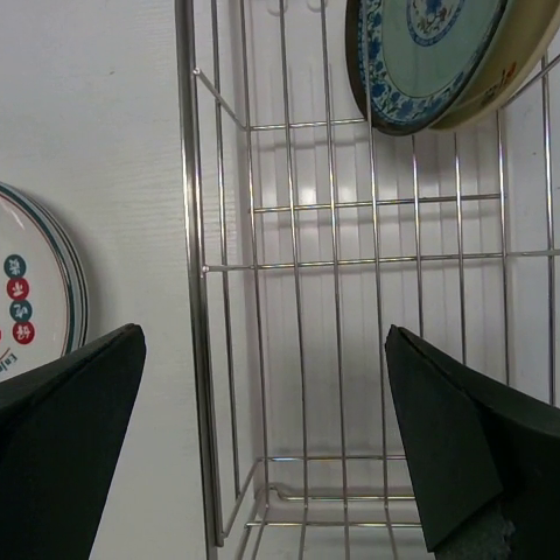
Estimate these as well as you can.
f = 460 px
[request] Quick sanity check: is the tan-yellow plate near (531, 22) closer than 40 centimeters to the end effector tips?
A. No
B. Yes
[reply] B
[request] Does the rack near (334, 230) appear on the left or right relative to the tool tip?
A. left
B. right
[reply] B
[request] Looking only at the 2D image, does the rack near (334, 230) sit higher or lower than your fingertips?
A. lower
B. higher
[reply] B
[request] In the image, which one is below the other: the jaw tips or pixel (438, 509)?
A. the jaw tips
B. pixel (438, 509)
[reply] B
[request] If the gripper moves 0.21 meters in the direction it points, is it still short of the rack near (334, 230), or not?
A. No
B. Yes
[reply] A
